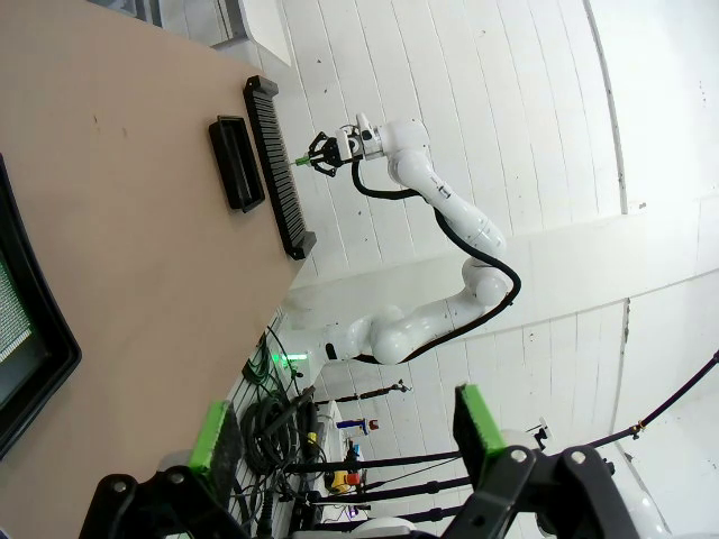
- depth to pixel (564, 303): 7.6 feet.
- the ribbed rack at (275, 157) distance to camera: 3.3 feet.
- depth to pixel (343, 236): 7.4 feet.
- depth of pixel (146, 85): 1.6 feet.
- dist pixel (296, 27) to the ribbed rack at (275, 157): 4.8 feet.
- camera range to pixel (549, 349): 8.1 feet.
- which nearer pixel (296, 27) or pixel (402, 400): Pixel (296, 27).
